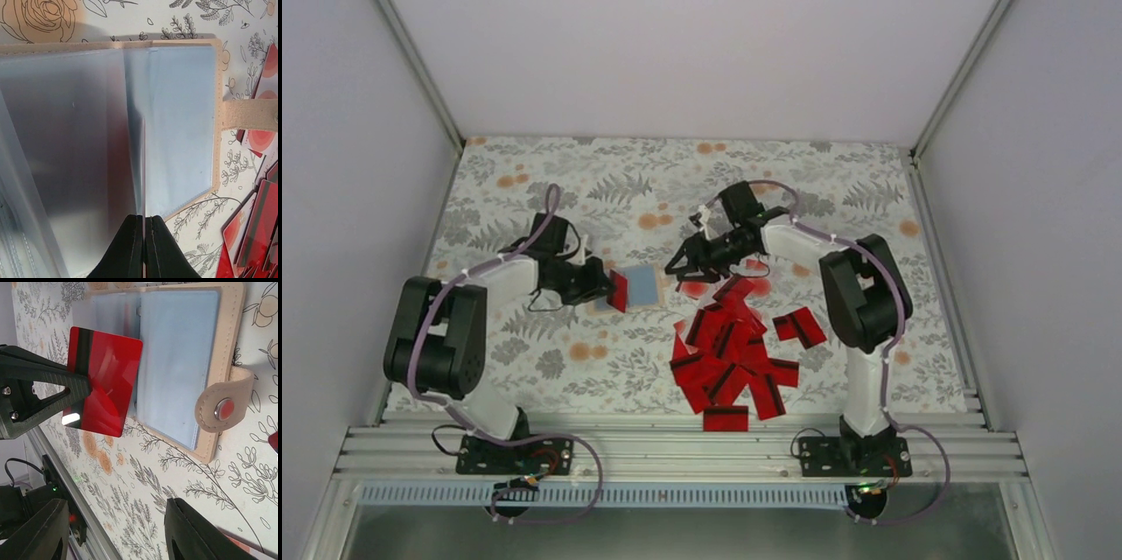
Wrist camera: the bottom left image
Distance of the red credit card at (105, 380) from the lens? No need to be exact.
The red credit card at (105, 380) sits about 20 cm away.
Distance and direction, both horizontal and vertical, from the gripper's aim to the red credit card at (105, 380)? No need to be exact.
Shift 1 cm to the left and 2 cm up.
